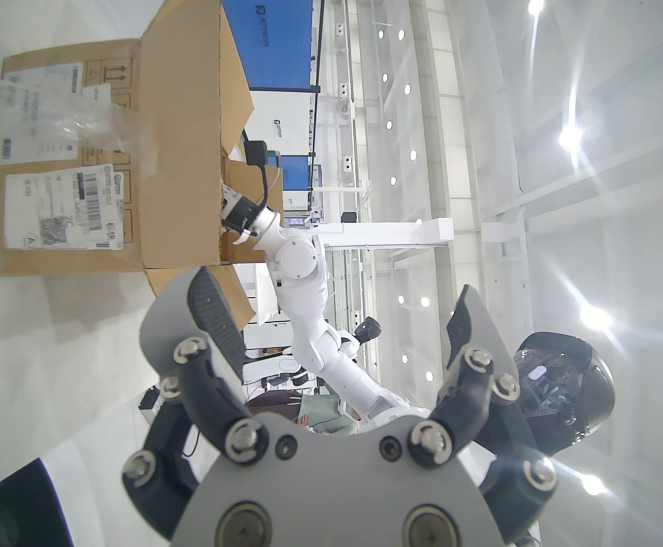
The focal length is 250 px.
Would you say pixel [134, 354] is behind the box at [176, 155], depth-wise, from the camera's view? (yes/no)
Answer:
yes
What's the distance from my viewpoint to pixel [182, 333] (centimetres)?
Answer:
About 8.1 cm from the camera.
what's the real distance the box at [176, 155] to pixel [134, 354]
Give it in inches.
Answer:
Just about 16.7 in.
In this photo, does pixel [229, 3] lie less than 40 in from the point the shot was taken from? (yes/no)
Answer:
no
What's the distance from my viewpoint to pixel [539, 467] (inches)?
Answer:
Somewhere near 2.3 in.
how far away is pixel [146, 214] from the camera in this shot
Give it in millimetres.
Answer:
Around 221 mm.
